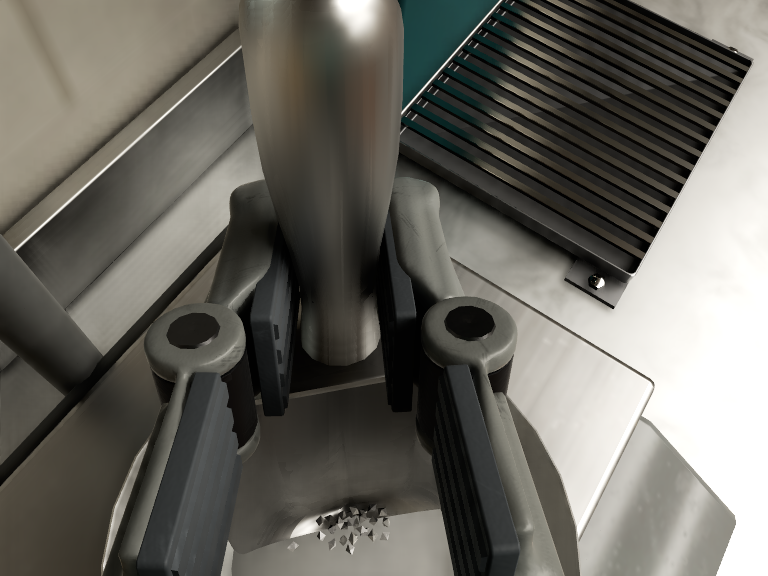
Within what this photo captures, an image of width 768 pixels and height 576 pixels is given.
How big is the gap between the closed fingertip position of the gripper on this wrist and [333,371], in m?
0.024

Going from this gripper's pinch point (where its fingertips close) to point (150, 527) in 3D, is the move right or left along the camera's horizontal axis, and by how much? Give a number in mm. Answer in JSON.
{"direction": "left", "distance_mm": 17}

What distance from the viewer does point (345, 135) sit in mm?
91

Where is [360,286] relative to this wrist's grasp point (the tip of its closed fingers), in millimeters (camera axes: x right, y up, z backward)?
(5, -4, 11)

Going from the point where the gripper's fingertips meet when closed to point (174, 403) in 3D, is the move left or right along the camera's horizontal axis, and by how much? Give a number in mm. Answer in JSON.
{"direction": "left", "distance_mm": 19}

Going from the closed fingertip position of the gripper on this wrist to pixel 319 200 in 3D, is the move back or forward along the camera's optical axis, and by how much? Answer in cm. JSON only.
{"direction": "back", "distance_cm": 3.6}

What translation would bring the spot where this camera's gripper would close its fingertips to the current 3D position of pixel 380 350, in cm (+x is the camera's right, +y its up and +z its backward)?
(0.9, -1.8, -1.2)

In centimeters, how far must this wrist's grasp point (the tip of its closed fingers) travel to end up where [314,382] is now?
2.6

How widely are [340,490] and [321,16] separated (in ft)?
0.665

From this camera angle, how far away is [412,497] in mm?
251

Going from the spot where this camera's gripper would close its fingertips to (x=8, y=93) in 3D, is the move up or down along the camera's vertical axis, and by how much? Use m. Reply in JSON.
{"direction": "up", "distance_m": 0.093}

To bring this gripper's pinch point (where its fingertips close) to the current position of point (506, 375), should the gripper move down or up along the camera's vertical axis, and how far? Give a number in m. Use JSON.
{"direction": "down", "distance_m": 0.018}

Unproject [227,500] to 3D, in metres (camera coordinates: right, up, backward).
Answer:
(-0.024, -0.032, -0.101)

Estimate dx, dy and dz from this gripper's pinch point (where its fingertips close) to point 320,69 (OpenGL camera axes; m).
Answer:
(0.002, 0.023, 0.054)

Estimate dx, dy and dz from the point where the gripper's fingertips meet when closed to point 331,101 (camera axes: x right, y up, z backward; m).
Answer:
(0.003, 0.020, 0.050)

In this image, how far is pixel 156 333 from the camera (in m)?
0.101

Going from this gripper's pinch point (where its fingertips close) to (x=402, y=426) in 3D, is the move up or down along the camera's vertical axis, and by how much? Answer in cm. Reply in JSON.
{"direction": "down", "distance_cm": 4.8}

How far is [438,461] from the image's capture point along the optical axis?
0.340ft
